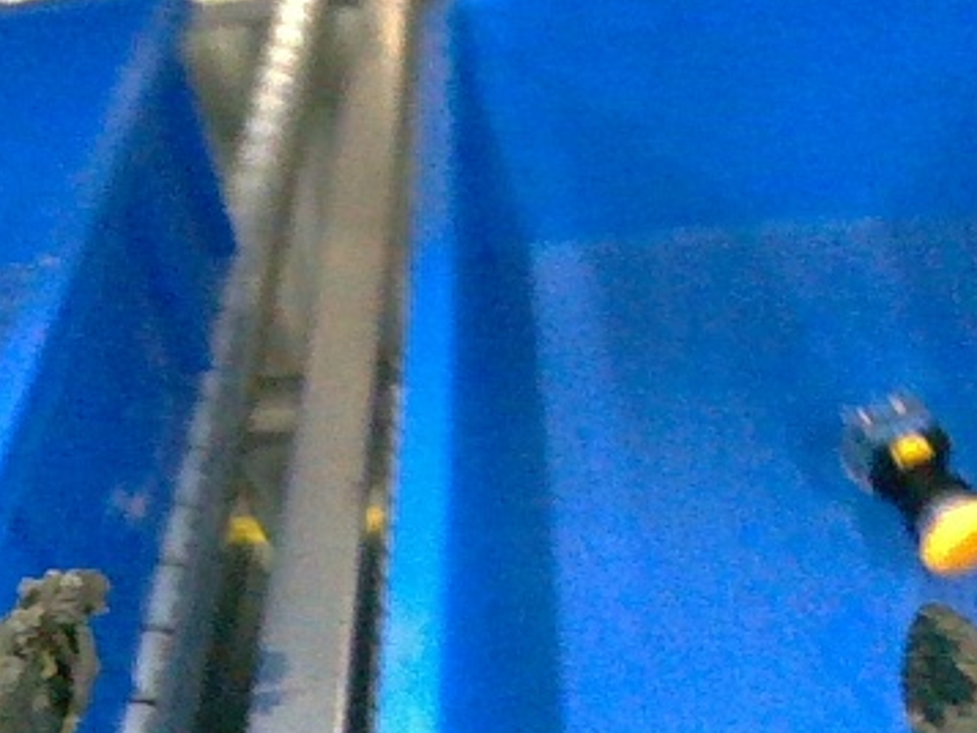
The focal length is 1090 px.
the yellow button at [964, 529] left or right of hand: Right
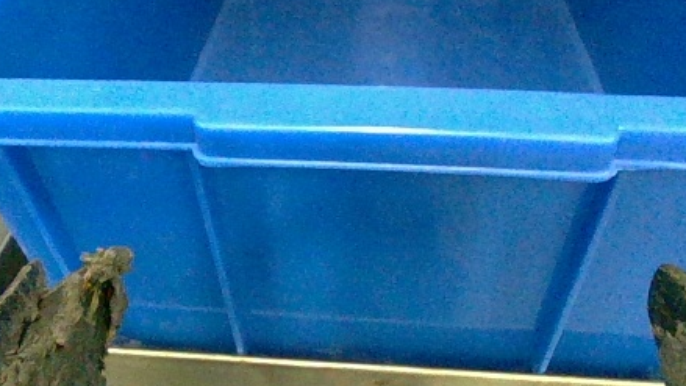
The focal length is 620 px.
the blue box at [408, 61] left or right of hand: Right
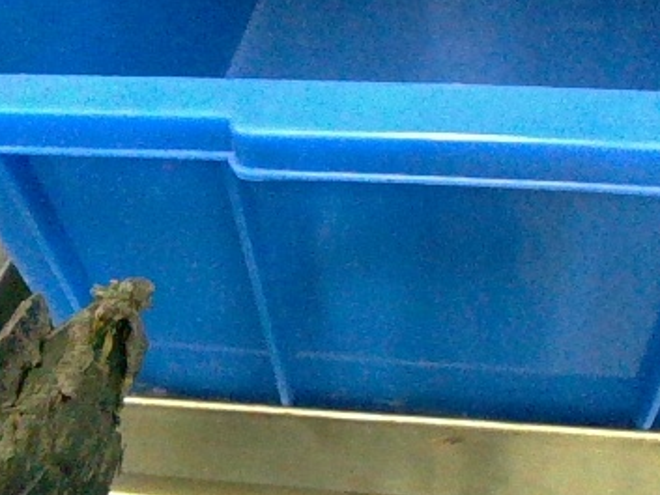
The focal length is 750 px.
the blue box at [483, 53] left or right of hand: Right
